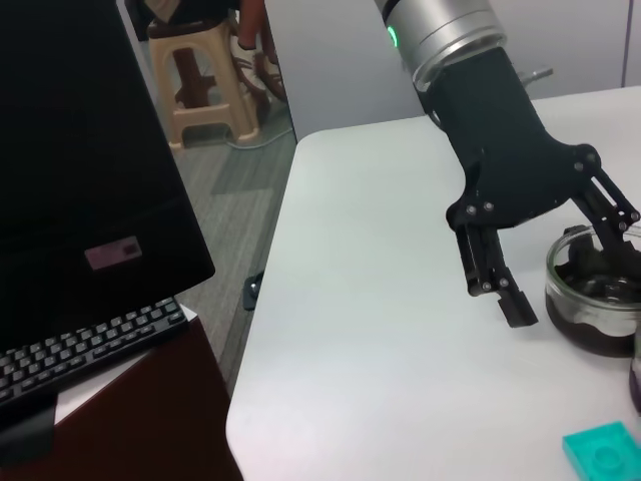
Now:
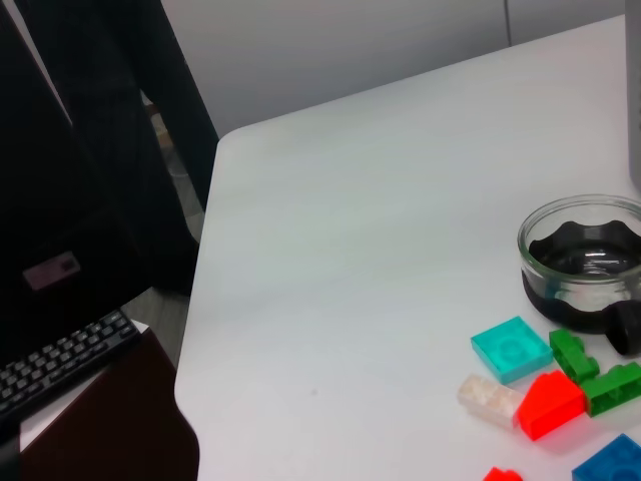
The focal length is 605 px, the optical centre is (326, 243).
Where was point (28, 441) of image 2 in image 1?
[63, 414]
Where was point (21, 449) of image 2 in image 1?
[55, 421]
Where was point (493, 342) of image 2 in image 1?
[587, 445]
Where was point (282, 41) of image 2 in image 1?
[379, 45]
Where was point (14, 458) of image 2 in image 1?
[48, 429]
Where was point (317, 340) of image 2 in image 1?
[385, 397]
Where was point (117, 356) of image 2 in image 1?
[162, 341]
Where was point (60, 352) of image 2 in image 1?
[107, 328]
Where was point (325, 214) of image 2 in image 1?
[404, 248]
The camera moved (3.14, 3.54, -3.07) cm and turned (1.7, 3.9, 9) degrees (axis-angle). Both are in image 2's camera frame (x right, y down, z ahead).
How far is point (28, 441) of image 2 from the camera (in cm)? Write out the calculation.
Same point in image 1: (63, 414)
Lens distortion: small
With the camera's turn undone = (63, 414) rotated by (-1.7, -3.9, -9) degrees = (43, 483)
Disparity in y = 483 − 441 = 42 px
Pixels from centre = 483 − 243 = 240 px
Depth = (focal length × move down − pixels from centre × move ahead) / disparity = (605 × 3.54 − 240 × (-3.07)) / 42 = (2141.7 − (-736.8)) / 42 = 2878.5 / 42 = 68.5 cm
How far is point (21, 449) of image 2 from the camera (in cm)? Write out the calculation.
Same point in image 1: (55, 421)
Lens distortion: small
With the camera's turn undone = (55, 421) rotated by (-1.7, -3.9, -9) degrees = (35, 492)
Disparity in y = 492 − 449 = 43 px
Pixels from centre = 492 − 243 = 249 px
Depth = (focal length × move down − pixels from centre × move ahead) / disparity = (605 × 3.54 − 249 × (-3.07)) / 43 = (2141.7 − (-764.43)) / 43 = 2906.13 / 43 = 67.6 cm
